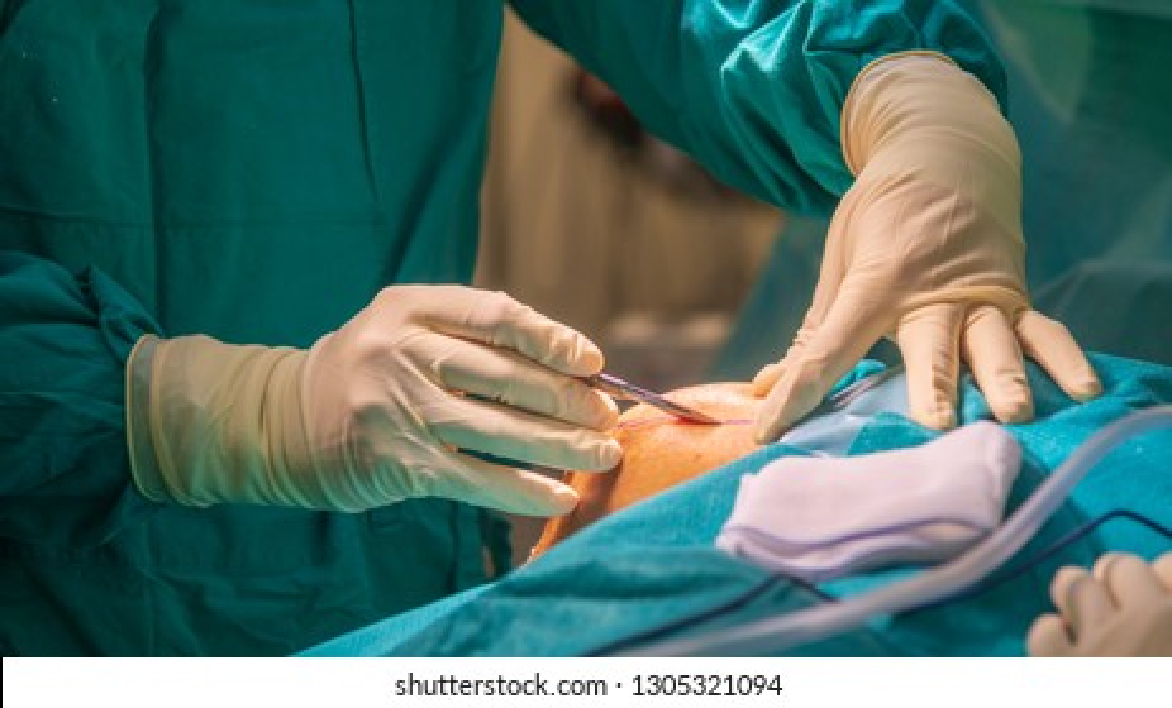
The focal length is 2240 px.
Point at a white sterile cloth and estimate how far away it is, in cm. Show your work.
Pixel: (874, 506)
Edges: (717, 539), (1016, 476)
Apparent span = √((1016 - 717)² + (539 - 476)²) = 306 px
Physical span ≈ 12.6 cm
Depth = focal length × physical span / apparent span = 2240 × 12.6 / 306 = 92.2 cm
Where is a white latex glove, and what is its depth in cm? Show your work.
Pixel: (375, 408)
Edges: (132, 423), (613, 403)
Apparent span = √((613 - 132)² + (423 - 403)²) = 481 px
Physical span ≈ 24.2 cm
Depth = focal length × physical span / apparent span = 2240 × 24.2 / 481 = 112.7 cm
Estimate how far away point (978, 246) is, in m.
1.134
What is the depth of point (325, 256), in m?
1.319
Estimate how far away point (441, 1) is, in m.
1.347
